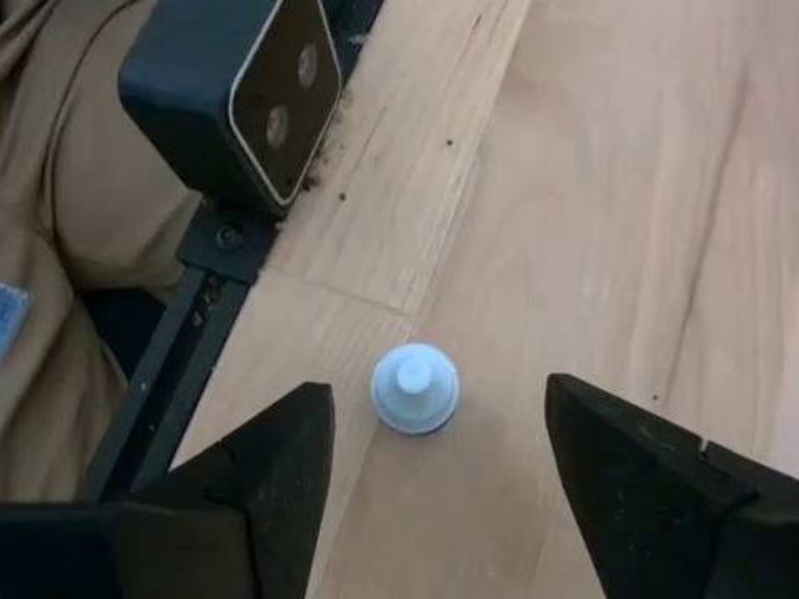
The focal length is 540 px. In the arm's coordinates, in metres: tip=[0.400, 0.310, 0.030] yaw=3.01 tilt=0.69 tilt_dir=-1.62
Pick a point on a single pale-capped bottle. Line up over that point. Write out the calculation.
Single pale-capped bottle: pixel (416, 391)
Going straight down, the gripper lands at: (442, 394)
Gap right in the image ≈ -0.005 m
Gap up in the image ≈ -0.003 m
Image right, in the arm's axes = (cos(yaw), sin(yaw)) = (cos(3.01), sin(3.01)) = (-0.991, 0.131)
Image up, in the arm's axes = (-sin(yaw), cos(yaw)) = (-0.131, -0.991)
Move = gap right × image right + gap up × image up = -0.005 × (-0.991, 0.131) + (-0.003) × (-0.131, -0.991) = (0.005, 0.002) m
New position = tip + move = (0.400, 0.310) + (0.005, 0.002) = (0.405, 0.312) m
Distance to move = √(0.005² + 0.002²) = 0.005 m
Lined up before the move (within 0.02 m)? 0.005 < 0.02, so yes
